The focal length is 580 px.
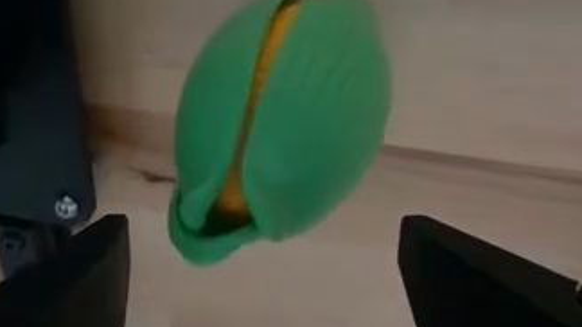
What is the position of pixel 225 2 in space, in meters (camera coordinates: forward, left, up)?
(0.180, 0.021, 0.051)

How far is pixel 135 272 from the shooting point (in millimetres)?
259

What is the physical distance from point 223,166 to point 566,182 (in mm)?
135

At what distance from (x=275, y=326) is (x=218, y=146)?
170 mm

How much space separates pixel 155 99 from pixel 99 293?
13.0 centimetres

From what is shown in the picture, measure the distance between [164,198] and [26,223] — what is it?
0.182ft

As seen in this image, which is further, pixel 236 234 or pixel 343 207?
pixel 343 207

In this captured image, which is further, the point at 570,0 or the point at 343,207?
the point at 343,207

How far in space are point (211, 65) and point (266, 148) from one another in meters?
0.025

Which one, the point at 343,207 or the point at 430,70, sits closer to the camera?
the point at 430,70

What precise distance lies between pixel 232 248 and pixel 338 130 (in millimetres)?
32

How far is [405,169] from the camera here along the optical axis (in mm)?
206

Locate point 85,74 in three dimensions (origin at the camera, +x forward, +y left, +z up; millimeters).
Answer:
(203, 75, 32)

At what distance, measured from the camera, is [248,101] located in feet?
0.366

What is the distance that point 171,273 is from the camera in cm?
25.5

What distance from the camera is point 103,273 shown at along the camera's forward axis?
0.085 metres

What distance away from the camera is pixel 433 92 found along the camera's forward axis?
18.8cm

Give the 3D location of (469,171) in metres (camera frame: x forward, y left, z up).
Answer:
(0.203, -0.058, -0.002)

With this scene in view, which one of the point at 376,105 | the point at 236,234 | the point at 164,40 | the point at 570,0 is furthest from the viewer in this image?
the point at 164,40

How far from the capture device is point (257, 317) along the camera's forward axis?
26.2cm

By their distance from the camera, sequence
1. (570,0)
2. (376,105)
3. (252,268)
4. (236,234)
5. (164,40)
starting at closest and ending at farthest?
1. (236,234)
2. (376,105)
3. (570,0)
4. (164,40)
5. (252,268)

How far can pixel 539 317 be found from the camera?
0.073 metres

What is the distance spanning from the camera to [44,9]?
165 mm
